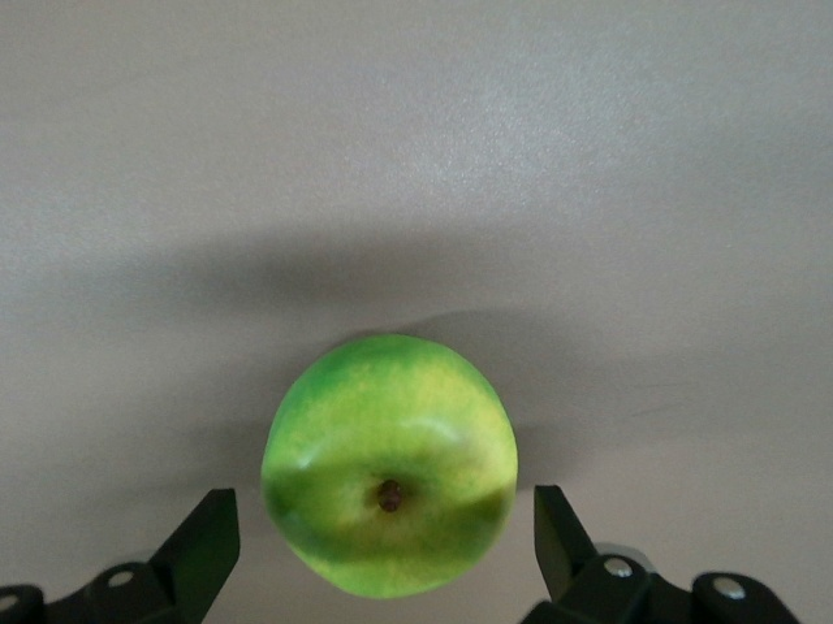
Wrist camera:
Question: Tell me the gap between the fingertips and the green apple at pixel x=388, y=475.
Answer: 24 millimeters

